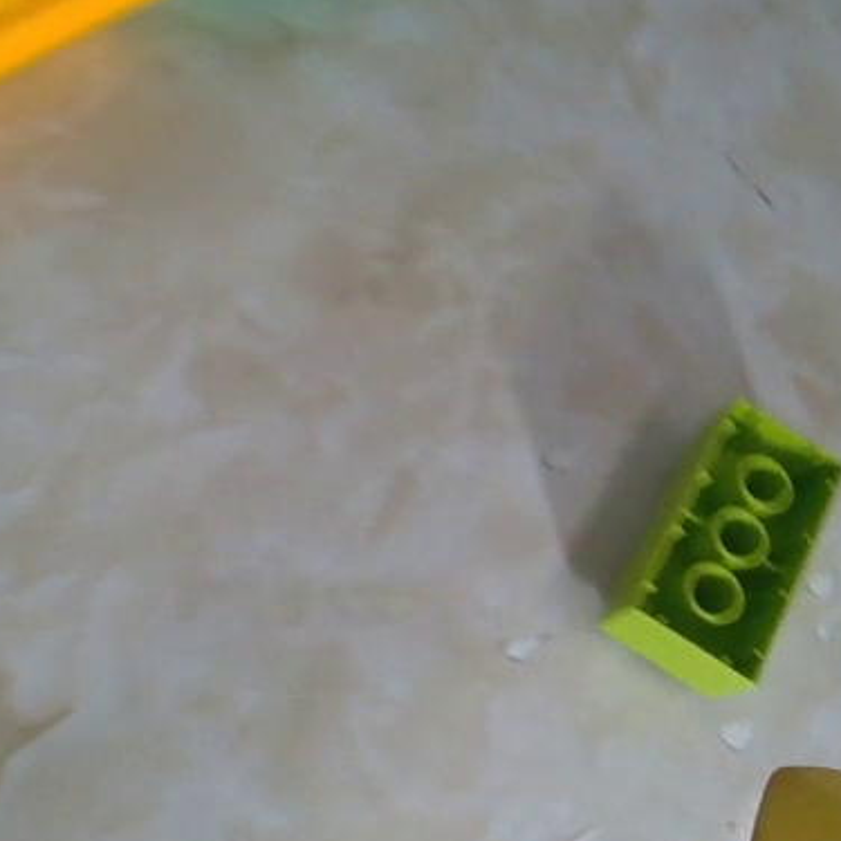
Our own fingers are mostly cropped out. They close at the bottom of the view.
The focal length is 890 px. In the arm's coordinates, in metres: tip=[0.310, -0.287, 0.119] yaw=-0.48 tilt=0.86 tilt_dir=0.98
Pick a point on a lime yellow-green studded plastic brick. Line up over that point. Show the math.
Lime yellow-green studded plastic brick: pixel (705, 597)
Going straight down, the gripper lands at: (252, 835)
Offset right in the picture ≈ 0.102 m
Offset up in the picture ≈ 0.052 m
Picture right, in the arm's axes = (cos(yaw), sin(yaw)) = (cos(-0.48), sin(-0.48)) = (0.887, -0.462)
Picture up, in the arm's axes = (-sin(yaw), cos(yaw)) = (0.462, 0.887)
Move = offset right × picture right + offset up × picture up = 0.102 × (0.887, -0.462) + 0.052 × (0.462, 0.887) = (0.114, -0.001) m
Goal = tip + move = (0.310, -0.287) + (0.114, -0.001) = (0.424, -0.288) m
Distance to move = √(0.114² + (-0.001)²) = 0.114 m
Lined up before the move (within 0.02 m)? 0.114 ≥ 0.02, so no
